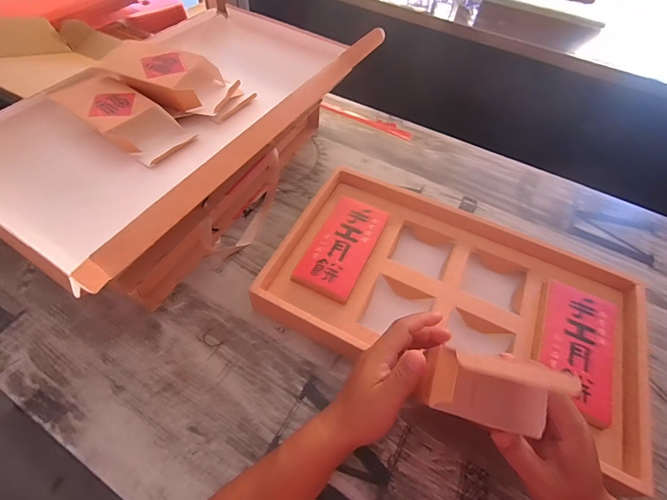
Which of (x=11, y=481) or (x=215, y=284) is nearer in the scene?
(x=215, y=284)

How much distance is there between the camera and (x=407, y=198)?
0.602 m

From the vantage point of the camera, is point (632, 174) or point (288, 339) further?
point (632, 174)

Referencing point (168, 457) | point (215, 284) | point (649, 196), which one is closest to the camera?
point (168, 457)

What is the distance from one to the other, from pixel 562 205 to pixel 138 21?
1.820 m

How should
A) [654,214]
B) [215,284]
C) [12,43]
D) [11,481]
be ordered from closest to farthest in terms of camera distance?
1. [215,284]
2. [654,214]
3. [12,43]
4. [11,481]

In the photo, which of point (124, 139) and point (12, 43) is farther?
point (12, 43)

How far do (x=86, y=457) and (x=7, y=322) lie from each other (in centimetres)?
23.6

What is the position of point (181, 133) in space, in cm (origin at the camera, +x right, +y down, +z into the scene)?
(-21.9, -16.8, 50.3)

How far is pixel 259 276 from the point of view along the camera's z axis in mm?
492

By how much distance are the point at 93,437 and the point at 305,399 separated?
253mm

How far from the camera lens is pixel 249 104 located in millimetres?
574

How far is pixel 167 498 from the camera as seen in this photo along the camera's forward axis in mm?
402

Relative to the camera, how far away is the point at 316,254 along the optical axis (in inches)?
20.61

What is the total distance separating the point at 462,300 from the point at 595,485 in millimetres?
237

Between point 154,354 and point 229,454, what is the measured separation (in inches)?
6.43

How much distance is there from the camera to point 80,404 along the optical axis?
0.443 metres

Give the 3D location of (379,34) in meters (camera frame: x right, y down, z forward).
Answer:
(0.070, -0.337, 0.550)

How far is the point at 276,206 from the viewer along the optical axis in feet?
2.081

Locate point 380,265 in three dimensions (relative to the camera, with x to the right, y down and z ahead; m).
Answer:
(0.069, 0.023, 0.542)

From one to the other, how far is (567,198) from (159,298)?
73.9 cm

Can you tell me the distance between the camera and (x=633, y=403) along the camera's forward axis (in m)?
0.442

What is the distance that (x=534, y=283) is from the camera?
0.546m
